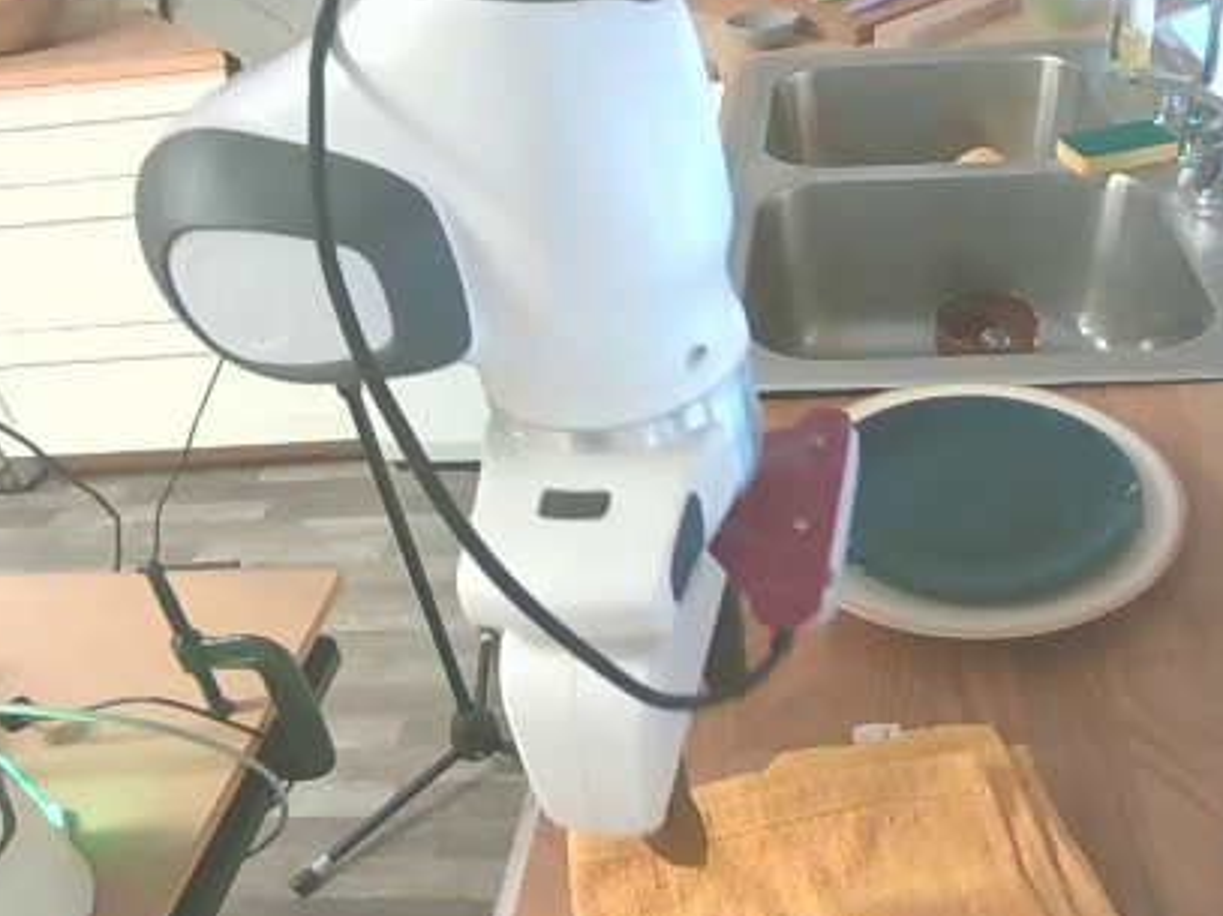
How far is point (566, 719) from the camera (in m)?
0.345
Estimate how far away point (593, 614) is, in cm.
33.0
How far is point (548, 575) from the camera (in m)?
0.334
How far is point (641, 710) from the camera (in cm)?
33.9
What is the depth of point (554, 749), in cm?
35.1
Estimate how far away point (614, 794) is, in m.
0.355
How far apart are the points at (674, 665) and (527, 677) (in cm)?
6.0
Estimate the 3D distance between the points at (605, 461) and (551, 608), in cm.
4.7
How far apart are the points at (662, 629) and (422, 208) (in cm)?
13.3
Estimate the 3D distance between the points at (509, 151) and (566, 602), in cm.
12.5
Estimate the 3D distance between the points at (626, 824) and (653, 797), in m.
0.012
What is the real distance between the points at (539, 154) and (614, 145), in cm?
1.9
